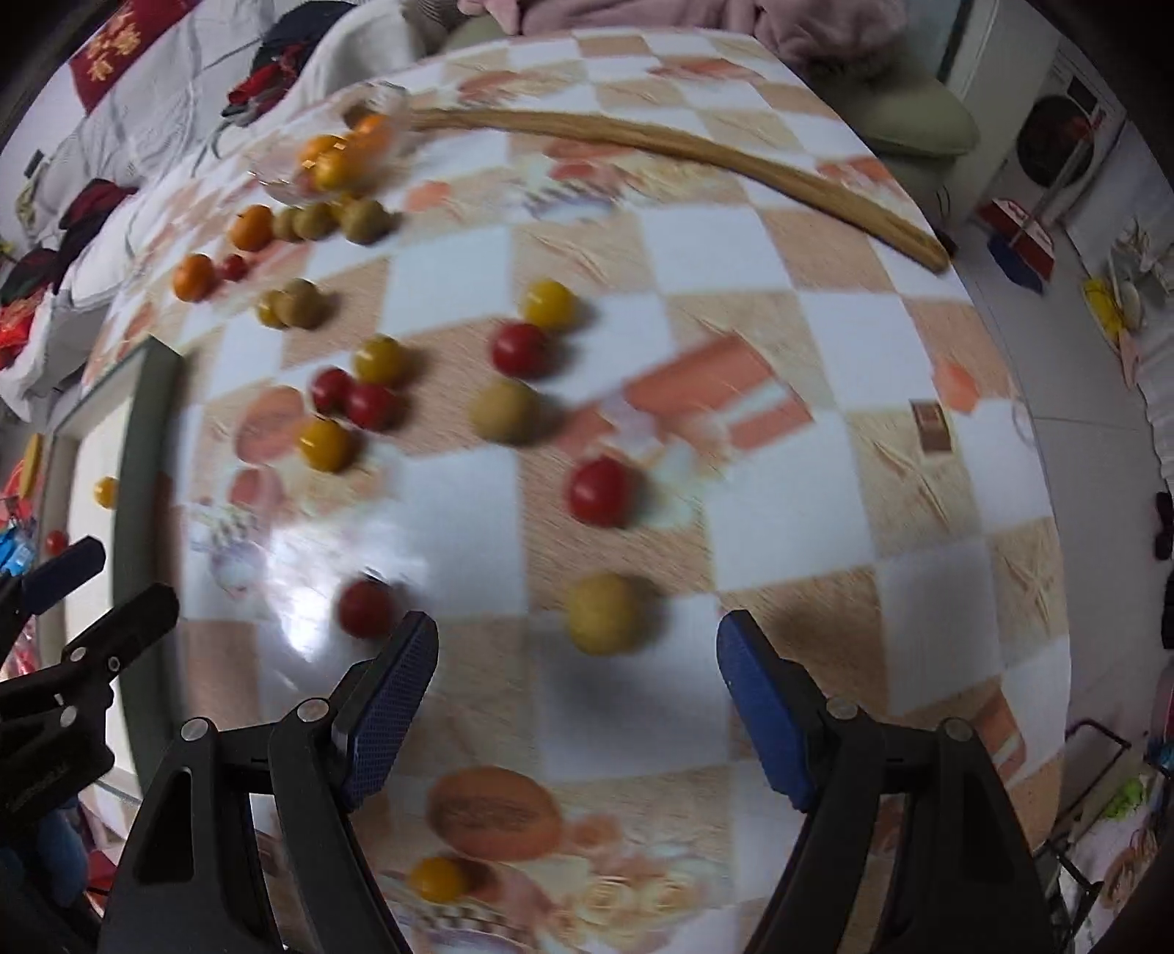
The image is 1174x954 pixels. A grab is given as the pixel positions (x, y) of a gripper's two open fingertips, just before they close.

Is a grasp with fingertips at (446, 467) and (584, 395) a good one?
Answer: Yes

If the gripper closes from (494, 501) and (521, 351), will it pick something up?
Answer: Yes

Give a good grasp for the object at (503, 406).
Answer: [[503, 473], [514, 374]]

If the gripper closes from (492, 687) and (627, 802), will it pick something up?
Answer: No

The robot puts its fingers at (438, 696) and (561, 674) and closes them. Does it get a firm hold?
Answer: No

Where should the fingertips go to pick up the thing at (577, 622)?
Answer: [[537, 624], [672, 600]]

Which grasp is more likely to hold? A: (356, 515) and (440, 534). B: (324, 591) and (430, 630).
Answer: B

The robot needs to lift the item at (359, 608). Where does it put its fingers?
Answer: [[335, 593], [417, 624]]

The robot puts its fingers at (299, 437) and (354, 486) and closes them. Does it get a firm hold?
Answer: Yes

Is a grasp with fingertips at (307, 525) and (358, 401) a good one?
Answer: No

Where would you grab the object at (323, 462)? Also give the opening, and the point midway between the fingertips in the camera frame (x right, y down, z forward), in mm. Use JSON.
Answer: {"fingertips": [[288, 457], [379, 461]], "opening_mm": 53, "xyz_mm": [-106, -18, 174]}

